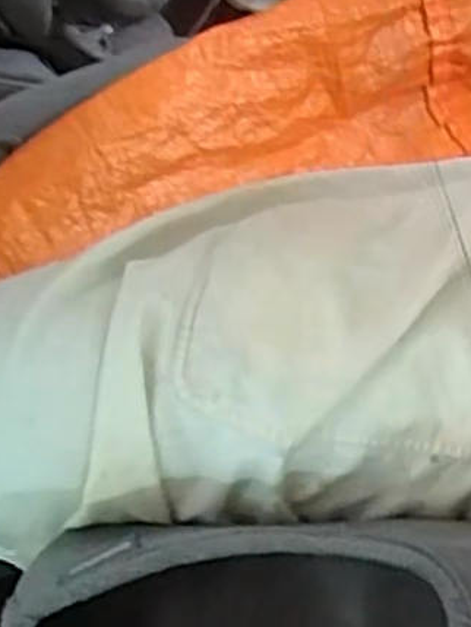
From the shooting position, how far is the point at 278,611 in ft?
1.202

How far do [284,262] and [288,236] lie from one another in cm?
2.1

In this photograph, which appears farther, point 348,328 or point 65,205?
point 65,205

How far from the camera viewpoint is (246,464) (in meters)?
0.355

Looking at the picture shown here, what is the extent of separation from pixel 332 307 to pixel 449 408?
6.0cm

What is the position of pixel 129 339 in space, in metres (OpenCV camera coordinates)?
(-0.041, 0.009, 0.355)

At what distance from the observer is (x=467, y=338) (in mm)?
353

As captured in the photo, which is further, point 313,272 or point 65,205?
point 65,205

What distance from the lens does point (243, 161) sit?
69.1 centimetres

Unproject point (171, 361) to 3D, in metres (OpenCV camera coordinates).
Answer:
(-0.024, 0.018, 0.355)

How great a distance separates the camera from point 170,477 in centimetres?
36.3

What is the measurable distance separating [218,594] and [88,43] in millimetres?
546

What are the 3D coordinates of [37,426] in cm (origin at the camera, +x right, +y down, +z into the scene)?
(-7.6, 4.2, 36.0)

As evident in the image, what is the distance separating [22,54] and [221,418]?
53.3 cm

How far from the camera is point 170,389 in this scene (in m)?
0.355

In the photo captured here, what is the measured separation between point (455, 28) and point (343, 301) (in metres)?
0.506

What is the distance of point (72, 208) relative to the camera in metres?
0.621

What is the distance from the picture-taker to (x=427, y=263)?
14.42 inches

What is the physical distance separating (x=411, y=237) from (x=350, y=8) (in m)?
0.418

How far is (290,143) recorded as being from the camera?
0.711 metres
